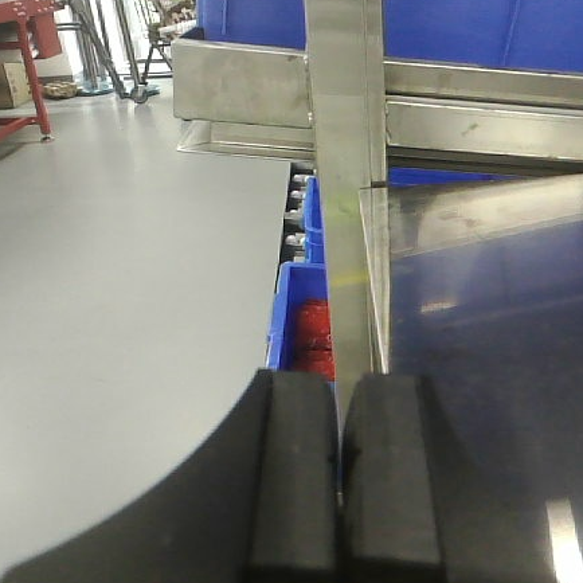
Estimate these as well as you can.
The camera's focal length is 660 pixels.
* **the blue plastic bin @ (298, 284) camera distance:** 110.3 cm.
